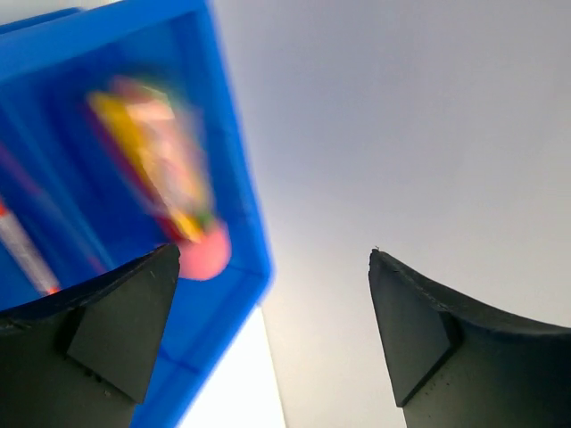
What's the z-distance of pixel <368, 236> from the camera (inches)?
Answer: 12.1 in
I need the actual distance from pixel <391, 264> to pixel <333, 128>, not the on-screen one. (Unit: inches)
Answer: 6.6 in
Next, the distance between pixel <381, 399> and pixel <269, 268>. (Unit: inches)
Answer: 11.7 in
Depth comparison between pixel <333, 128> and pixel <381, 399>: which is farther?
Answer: Pixel <381, 399>
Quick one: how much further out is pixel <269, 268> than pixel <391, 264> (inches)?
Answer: 5.6 in
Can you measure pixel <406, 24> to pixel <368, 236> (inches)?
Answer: 6.5 in
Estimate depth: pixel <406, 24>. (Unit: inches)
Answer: 8.1 in
